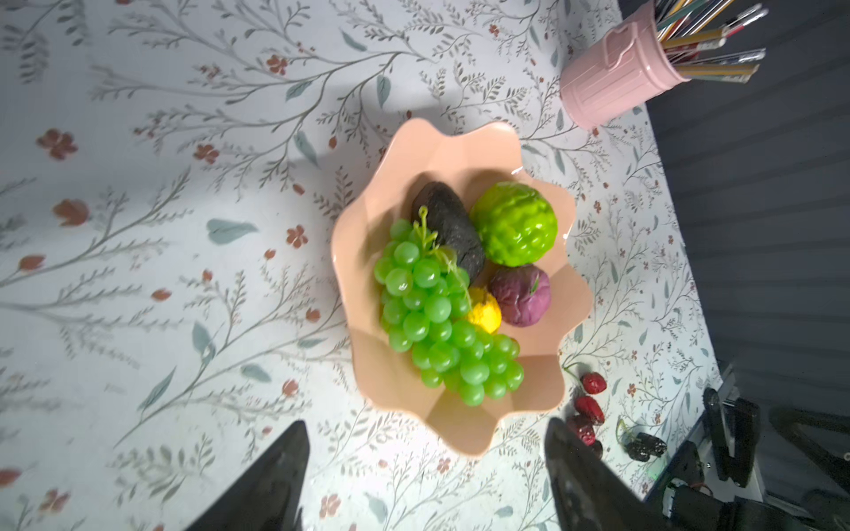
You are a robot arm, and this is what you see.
<question>If I'm setting the bumpy green ball @ (512, 225) down, will it need less room than the fruit bowl @ (437, 151)?
a) no
b) yes</question>
<answer>b)</answer>
<question>If the picture loses rows of pixels from its bottom, does the lemon @ (485, 314) outlast the avocado @ (453, 220)?
a) no
b) yes</question>
<answer>a)</answer>
